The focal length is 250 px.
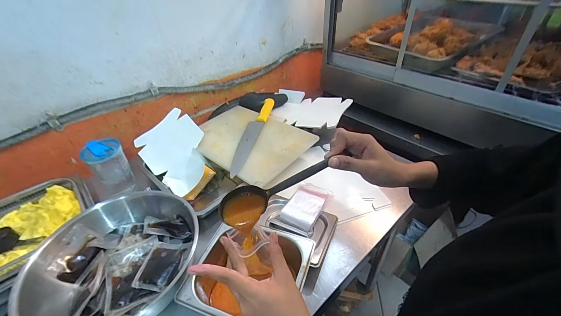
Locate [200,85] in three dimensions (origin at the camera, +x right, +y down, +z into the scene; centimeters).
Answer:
(-27.4, -24.8, 86.5)

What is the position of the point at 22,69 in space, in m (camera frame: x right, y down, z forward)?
(-0.602, -0.206, 0.588)

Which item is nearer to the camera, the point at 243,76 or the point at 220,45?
the point at 220,45

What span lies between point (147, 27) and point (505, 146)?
38.92 inches

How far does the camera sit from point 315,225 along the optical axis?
55.0 cm

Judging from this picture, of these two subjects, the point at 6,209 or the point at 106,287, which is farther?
the point at 6,209

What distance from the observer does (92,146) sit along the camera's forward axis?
1.972 ft

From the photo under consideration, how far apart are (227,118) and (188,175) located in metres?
0.243

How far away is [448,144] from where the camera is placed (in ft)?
2.425

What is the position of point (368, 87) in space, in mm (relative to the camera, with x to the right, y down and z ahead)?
(303, -243, 866)

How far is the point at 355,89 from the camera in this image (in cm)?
89.0

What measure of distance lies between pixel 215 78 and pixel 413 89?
0.646 m

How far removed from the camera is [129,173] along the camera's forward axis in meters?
0.657

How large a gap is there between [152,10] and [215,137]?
386mm

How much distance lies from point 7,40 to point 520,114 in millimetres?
1182

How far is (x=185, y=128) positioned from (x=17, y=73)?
38.3cm

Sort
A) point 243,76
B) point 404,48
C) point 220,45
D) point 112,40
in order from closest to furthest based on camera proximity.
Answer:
point 112,40, point 404,48, point 220,45, point 243,76

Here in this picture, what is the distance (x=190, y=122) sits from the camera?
2.402 feet

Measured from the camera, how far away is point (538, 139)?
1.924 feet

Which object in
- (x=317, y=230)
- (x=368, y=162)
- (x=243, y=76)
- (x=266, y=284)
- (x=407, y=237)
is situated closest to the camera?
(x=266, y=284)

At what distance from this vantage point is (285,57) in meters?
1.028

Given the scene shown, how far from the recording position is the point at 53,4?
0.576 meters

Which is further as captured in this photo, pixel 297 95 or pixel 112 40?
pixel 297 95
